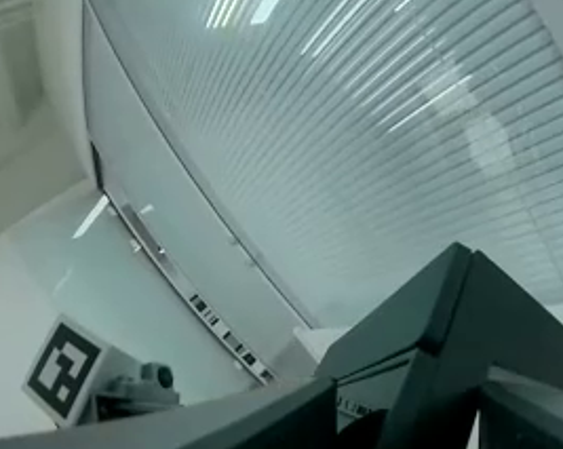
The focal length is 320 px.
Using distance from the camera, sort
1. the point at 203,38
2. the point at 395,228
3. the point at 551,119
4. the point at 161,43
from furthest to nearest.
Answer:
the point at 161,43 → the point at 203,38 → the point at 395,228 → the point at 551,119

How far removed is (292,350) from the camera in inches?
121.27

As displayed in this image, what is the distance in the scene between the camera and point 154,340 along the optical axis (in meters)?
2.881

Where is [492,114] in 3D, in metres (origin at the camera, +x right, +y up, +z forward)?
(0.285, 0.164, 0.369)

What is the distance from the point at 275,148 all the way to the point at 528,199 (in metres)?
0.569

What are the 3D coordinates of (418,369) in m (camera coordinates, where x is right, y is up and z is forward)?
(0.040, -0.047, 0.089)

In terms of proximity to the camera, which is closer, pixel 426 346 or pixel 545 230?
pixel 426 346

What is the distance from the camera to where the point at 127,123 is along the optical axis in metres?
1.401

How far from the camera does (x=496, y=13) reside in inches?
11.72

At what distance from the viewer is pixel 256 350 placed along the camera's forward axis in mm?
3030

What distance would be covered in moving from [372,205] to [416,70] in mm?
295

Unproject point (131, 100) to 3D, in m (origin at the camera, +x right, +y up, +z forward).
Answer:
(-0.595, 0.462, 1.251)

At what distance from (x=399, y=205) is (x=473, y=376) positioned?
0.536 metres

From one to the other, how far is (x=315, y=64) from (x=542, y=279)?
0.576 meters

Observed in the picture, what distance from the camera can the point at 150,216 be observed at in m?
1.893

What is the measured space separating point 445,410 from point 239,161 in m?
0.891

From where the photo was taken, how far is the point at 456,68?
0.376m

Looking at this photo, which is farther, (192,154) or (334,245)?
(192,154)

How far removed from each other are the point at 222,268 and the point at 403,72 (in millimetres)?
1148

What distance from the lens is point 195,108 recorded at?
3.138 ft

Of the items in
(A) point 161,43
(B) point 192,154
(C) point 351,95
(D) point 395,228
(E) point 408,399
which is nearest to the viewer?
(E) point 408,399

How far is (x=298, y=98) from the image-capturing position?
0.639 metres

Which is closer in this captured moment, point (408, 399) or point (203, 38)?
point (408, 399)
